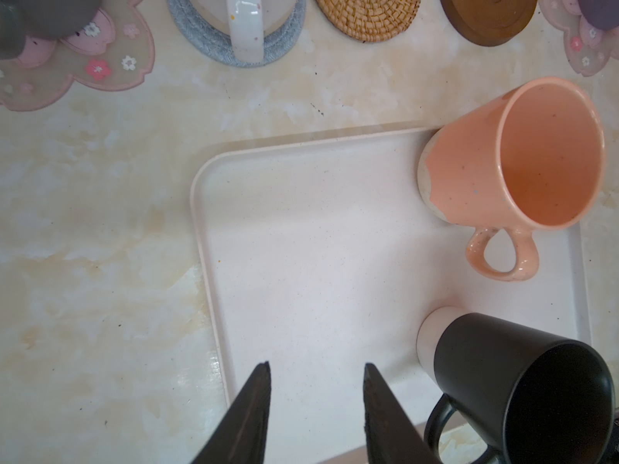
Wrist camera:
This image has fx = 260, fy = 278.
[request] Suppose I rotate this shot 90° counterclockwise to make it portrait. Will the white mug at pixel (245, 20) sit lower or higher in the frame than the black cup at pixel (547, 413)?
[A] higher
[B] lower
[reply] B
[request] A person facing the same way as the camera: which side of the white mug is the black cup on for them, left or right?
[A] right
[B] left
[reply] A
[request] In the OpenGL convention, where the camera looks down the negative z axis, which object has a z value nearer to zero, the white mug or the black cup?
[A] the black cup
[B] the white mug
[reply] B
[request] If a sonar at the camera pinged, whose echo would come back last, the white mug or the black cup?
[A] the white mug
[B] the black cup
[reply] B
[request] Which side of the photo, top or bottom, should a crop start from so that the black cup disappears before the white mug?
[A] top
[B] bottom
[reply] B
